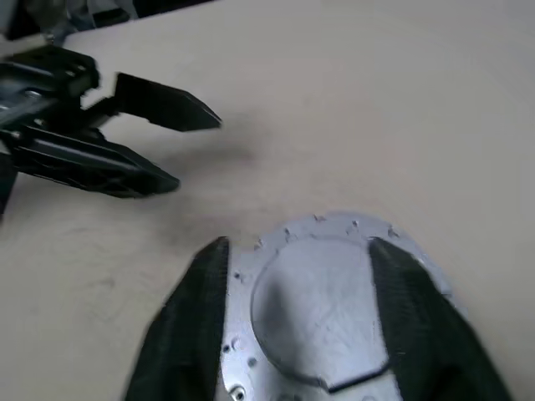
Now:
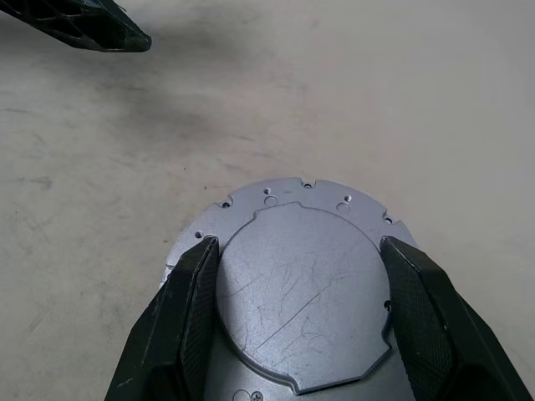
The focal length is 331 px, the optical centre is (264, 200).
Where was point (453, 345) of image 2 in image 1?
on the gripper
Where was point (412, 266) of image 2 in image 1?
on the gripper
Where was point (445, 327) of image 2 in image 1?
on the gripper
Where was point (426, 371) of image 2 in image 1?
on the gripper
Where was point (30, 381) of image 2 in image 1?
out of view
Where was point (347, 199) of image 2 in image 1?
moved
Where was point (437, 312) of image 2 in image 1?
on the gripper
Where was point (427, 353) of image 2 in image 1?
on the gripper
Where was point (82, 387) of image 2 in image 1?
out of view
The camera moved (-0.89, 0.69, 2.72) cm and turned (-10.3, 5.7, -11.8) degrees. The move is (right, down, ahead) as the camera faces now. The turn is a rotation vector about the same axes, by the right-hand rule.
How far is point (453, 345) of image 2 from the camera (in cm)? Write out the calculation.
Same point in image 1: it moves with the camera, so can't triangulate
Estimated depth ~ 6.4 cm
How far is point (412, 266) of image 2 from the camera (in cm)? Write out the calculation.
Same point in image 1: it moves with the camera, so can't triangulate
Estimated depth ~ 8.3 cm
